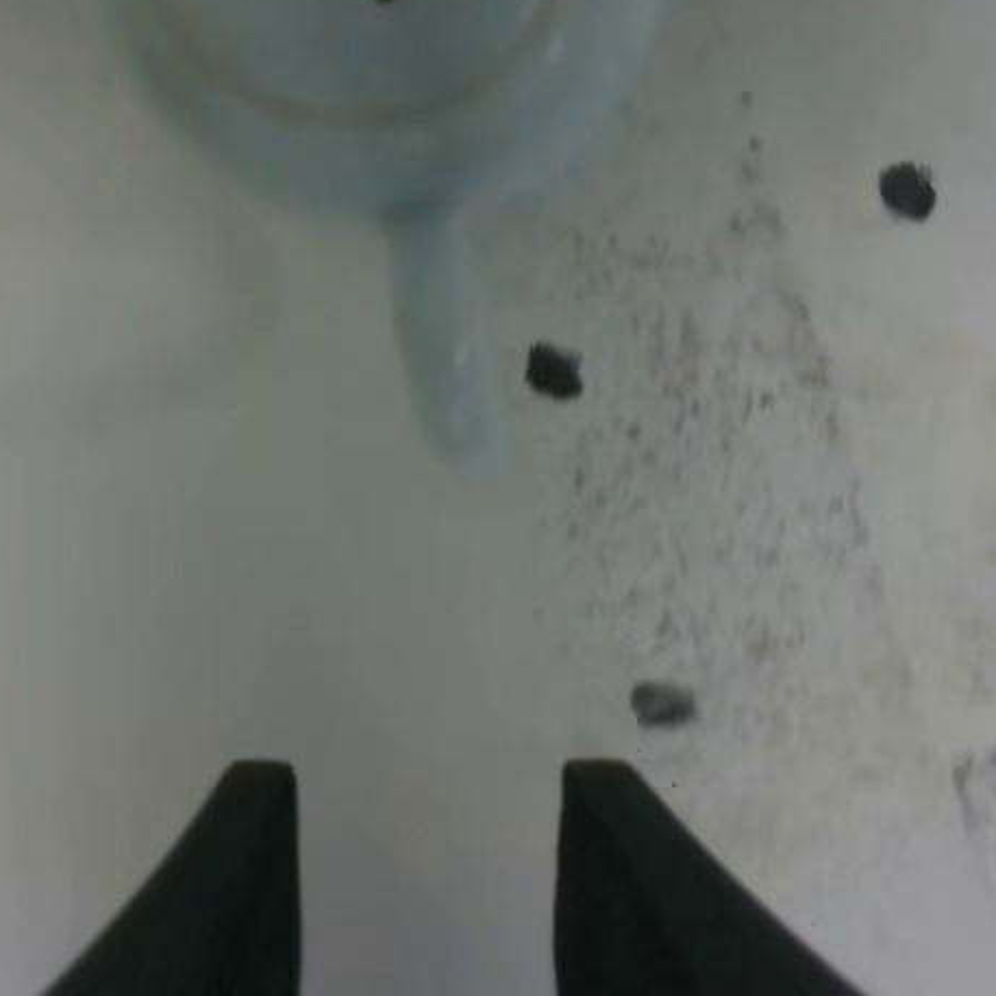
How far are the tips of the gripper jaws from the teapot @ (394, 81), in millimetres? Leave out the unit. 129
